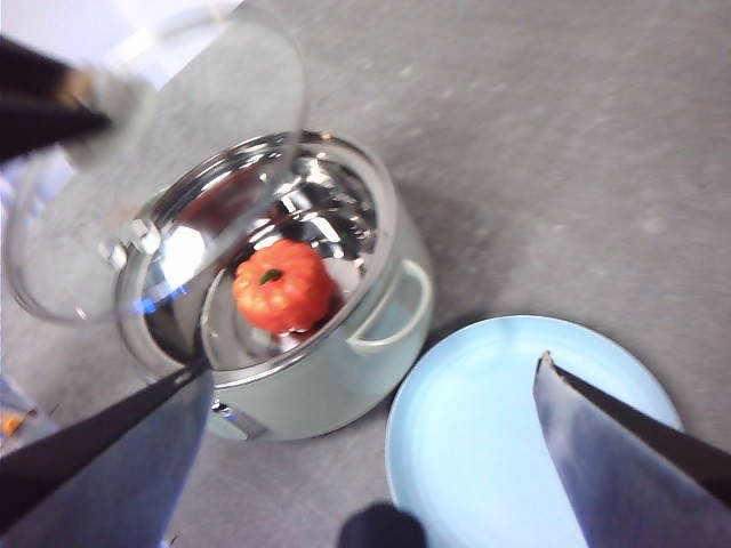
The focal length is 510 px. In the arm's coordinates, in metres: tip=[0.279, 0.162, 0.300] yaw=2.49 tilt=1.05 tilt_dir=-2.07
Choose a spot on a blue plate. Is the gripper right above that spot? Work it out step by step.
Blue plate: pixel (471, 468)
Spot straight below the gripper: below the picture
Offset right in the picture ≈ 0.001 m
Offset up in the picture ≈ 0.058 m
Picture right, in the arm's axes = (cos(yaw), sin(yaw)) = (cos(2.49), sin(2.49)) = (-0.795, 0.606)
Picture up, in the arm's axes = (-sin(yaw), cos(yaw)) = (-0.606, -0.795)
Move = offset right · picture right + offset up · picture up = 0.001 · (-0.795, 0.606) + 0.058 · (-0.606, -0.795) = (-0.036, -0.046) m
Goal = tip + move = (0.279, 0.162) + (-0.036, -0.046) = (0.243, 0.116) m
Distance to move = √((-0.036)² + (-0.046)²) = 0.058 m
Lined up (within 0.02 m)? 0.058 ≥ 0.02, so no
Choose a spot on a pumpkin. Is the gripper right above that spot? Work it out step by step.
Pumpkin: pixel (282, 285)
Spot straight below the gripper: below the picture
Offset right in the picture ≈ -0.121 m
Offset up in the picture ≈ 0.175 m
Picture right, in the arm's axes = (cos(yaw), sin(yaw)) = (cos(2.49), sin(2.49)) = (-0.795, 0.606)
Picture up, in the arm's axes = (-sin(yaw), cos(yaw)) = (-0.606, -0.795)
Move = offset right · picture right + offset up · picture up = -0.121 · (-0.795, 0.606) + 0.175 · (-0.606, -0.795) = (-0.010, -0.212) m
Goal = tip + move = (0.279, 0.162) + (-0.010, -0.212) = (0.269, -0.050) m
Distance to move = √((-0.010)² + (-0.212)²) = 0.212 m
Lined up (within 0.02 m)? 0.212 ≥ 0.02, so no
